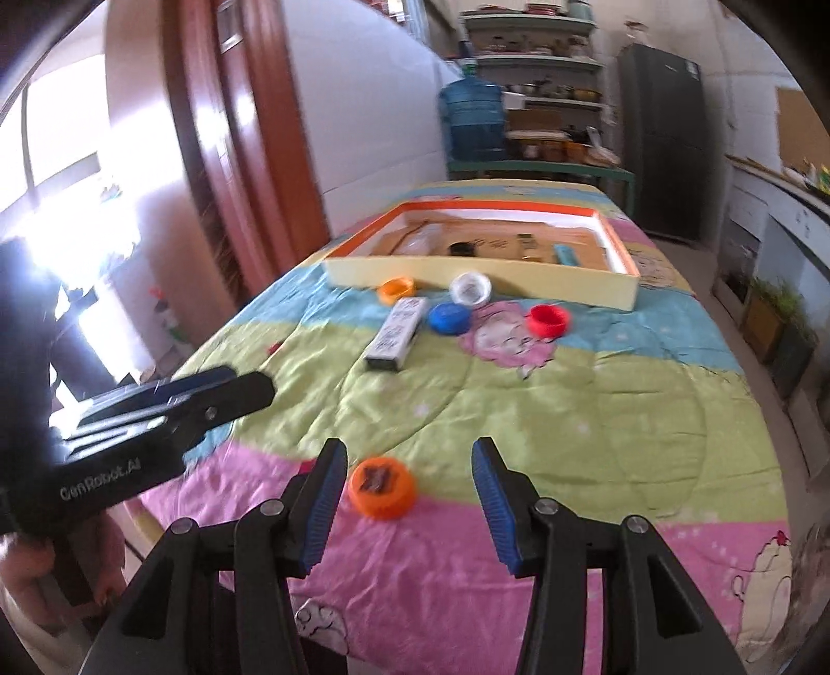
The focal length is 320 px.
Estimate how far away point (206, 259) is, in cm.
50.0
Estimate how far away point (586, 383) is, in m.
0.176
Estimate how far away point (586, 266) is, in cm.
28.6
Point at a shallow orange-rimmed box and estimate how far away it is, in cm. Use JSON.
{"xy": [350, 266], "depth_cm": 30.1}
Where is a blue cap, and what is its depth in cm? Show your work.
Pixel: (447, 317)
Edge pixels: (428, 319), (471, 319)
Size in the image = 471 - 428 = 43 px
Actual size ≈ 3.2 cm
Distance from the camera = focal length · actual size / size in the image = 320 · 3.2 / 43 = 23.8 cm
